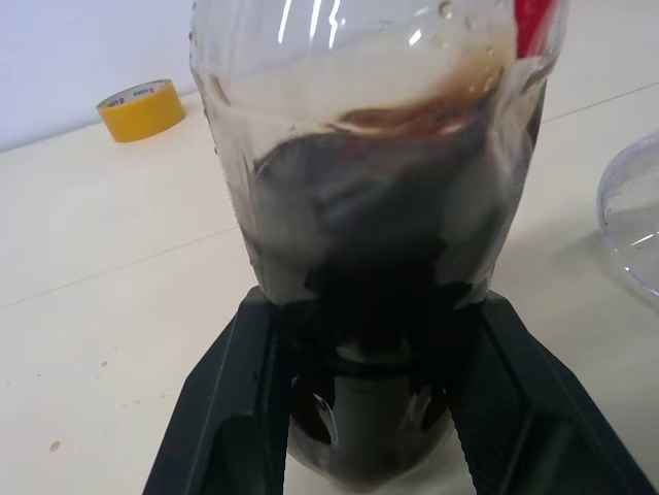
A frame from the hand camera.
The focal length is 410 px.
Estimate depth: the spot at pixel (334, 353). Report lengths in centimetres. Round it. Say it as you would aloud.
seven centimetres

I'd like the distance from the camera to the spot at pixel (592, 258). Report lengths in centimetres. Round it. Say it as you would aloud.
seventeen centimetres

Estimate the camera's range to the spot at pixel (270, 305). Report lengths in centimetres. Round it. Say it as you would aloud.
eight centimetres

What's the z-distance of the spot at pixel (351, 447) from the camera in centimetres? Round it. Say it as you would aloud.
eight centimetres

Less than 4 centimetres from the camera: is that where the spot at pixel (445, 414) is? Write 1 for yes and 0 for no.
0

